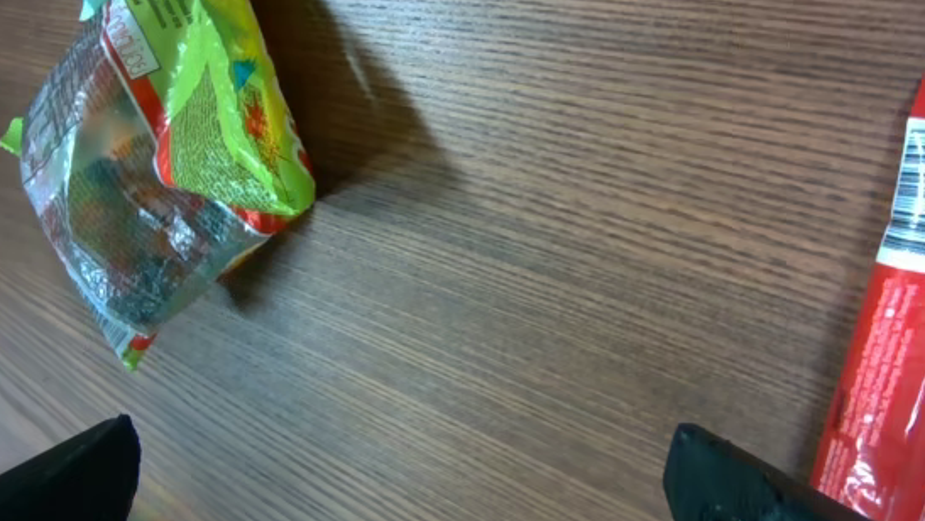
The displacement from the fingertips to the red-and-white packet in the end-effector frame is 11.6 centimetres right, 2.9 centimetres down and 2.8 centimetres forward.
